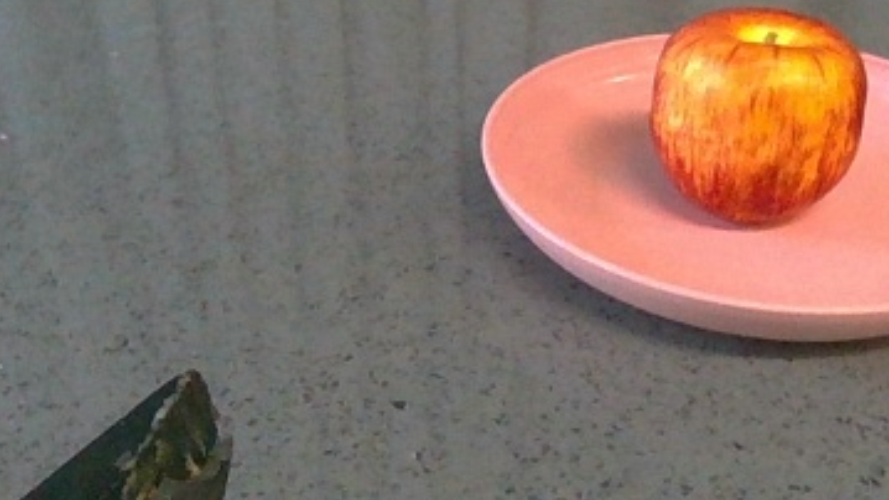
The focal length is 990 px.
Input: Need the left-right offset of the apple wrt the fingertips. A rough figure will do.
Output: 6 centimetres right, roughly.
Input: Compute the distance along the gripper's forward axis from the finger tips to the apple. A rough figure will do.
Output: Around 20 centimetres forward.
